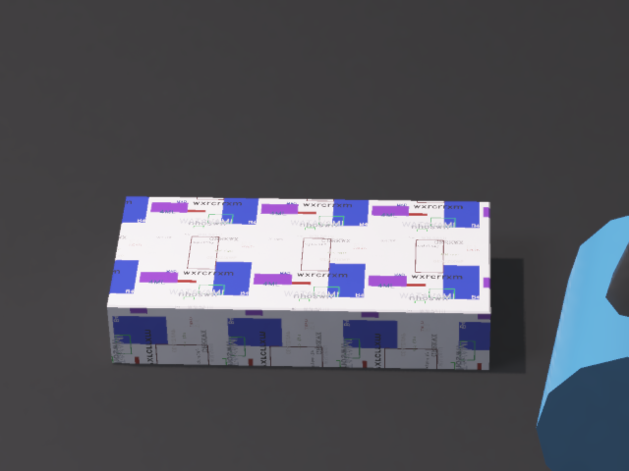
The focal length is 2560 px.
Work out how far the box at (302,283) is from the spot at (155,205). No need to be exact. approximately 9 cm
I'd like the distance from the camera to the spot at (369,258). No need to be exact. approximately 122 cm
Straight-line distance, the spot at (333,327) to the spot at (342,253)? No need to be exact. approximately 4 cm
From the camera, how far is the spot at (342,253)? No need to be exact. approximately 122 cm
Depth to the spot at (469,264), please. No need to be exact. approximately 121 cm
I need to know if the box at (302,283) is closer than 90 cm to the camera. no
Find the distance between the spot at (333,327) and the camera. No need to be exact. approximately 119 cm
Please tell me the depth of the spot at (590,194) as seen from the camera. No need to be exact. approximately 131 cm
